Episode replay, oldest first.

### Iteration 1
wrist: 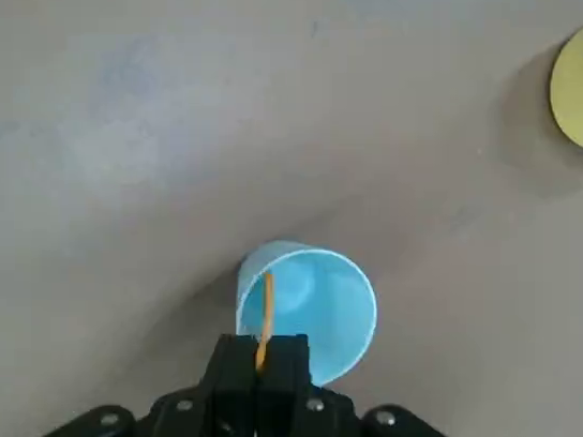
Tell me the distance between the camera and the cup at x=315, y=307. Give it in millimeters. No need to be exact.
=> 282 millimetres
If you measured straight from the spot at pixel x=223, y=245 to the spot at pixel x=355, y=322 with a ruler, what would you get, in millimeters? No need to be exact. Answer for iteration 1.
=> 102 millimetres

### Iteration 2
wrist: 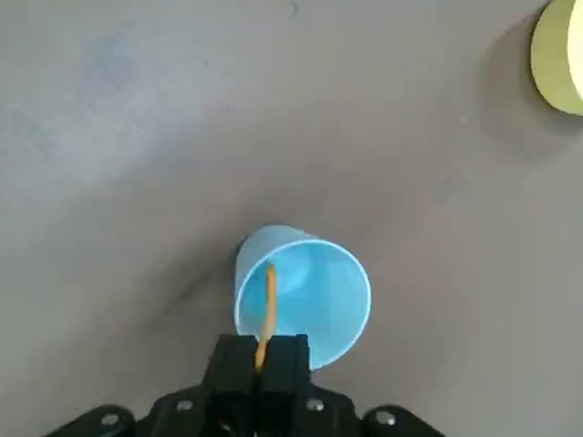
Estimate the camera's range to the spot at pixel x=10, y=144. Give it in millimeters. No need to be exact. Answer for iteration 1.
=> 245 millimetres
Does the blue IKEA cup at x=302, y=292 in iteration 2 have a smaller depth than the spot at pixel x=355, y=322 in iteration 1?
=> No

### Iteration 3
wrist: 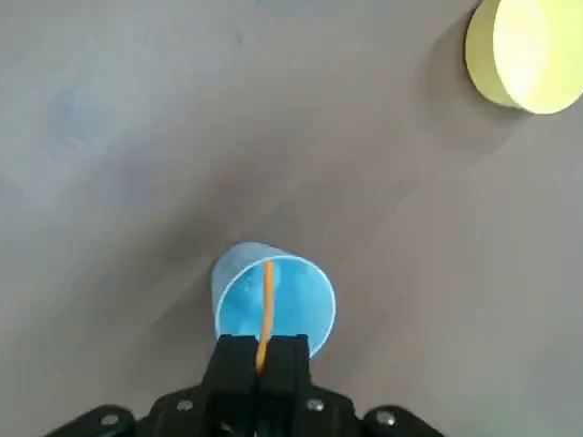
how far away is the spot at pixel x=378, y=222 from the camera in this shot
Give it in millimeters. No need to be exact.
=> 357 millimetres

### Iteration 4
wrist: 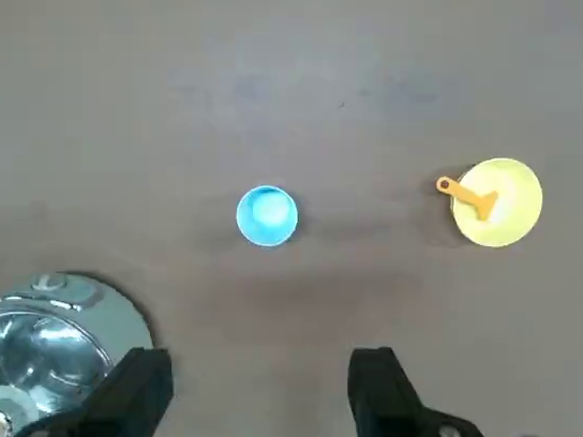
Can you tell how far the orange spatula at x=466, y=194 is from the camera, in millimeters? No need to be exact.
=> 558 millimetres
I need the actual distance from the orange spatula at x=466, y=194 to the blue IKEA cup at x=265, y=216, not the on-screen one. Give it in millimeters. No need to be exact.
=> 277 millimetres
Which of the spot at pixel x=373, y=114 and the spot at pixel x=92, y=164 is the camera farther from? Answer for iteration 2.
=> The spot at pixel x=373, y=114
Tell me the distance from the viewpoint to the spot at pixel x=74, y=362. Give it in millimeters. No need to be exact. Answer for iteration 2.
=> 271 millimetres
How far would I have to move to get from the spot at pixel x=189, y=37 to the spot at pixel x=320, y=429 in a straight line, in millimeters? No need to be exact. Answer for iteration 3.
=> 267 millimetres
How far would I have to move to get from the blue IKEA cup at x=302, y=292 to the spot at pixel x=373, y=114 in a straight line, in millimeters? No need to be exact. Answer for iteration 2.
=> 139 millimetres
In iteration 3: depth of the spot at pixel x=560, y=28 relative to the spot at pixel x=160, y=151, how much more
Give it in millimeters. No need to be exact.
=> 77 millimetres
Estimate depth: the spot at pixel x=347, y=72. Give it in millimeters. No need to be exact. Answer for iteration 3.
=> 324 millimetres
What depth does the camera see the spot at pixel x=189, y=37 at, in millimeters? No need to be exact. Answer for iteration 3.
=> 282 millimetres
